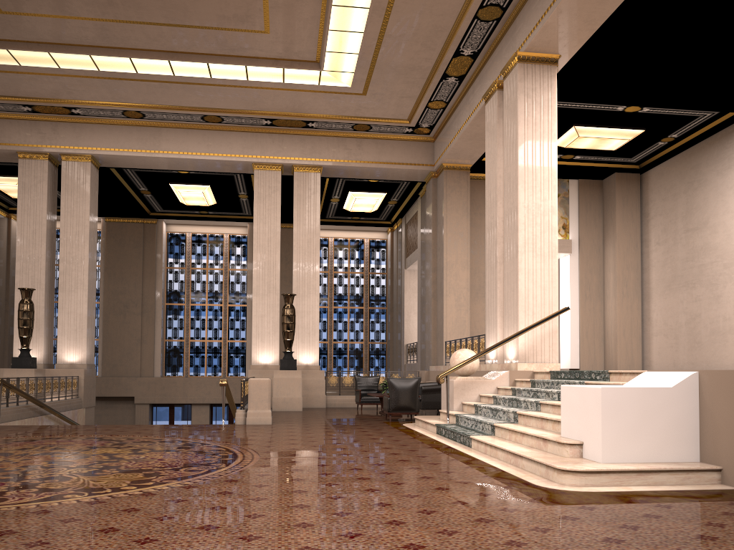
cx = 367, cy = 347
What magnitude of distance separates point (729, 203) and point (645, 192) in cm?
340

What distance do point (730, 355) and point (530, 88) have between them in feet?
24.6

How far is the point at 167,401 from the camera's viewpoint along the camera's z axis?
22.1 m

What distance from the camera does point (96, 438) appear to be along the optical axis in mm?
8699

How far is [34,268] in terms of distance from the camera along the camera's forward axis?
15669 millimetres

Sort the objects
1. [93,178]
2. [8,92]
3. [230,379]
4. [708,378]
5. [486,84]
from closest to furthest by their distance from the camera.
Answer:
[708,378] → [486,84] → [8,92] → [93,178] → [230,379]

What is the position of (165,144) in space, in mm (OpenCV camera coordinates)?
(-5124, -5163, 16036)

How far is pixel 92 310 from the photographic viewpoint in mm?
16244

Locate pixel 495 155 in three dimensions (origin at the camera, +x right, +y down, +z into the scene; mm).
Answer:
(2398, -3575, 11768)

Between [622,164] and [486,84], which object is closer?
[486,84]

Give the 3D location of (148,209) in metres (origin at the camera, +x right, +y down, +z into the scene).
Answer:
(-7.57, -4.77, 21.83)

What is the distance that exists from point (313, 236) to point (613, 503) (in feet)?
43.1

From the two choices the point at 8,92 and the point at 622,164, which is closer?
the point at 8,92

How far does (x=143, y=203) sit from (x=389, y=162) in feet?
30.0

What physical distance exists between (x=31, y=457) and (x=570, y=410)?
5.66 m

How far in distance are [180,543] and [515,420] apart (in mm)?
5391

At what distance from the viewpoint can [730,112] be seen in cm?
1306

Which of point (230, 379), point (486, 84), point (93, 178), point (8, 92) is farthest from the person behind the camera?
point (230, 379)

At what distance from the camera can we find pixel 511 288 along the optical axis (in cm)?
1088

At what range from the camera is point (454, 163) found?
53.8 ft

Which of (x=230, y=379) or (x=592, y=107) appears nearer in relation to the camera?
(x=592, y=107)

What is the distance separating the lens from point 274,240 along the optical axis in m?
16.5

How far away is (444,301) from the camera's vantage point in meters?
16.3
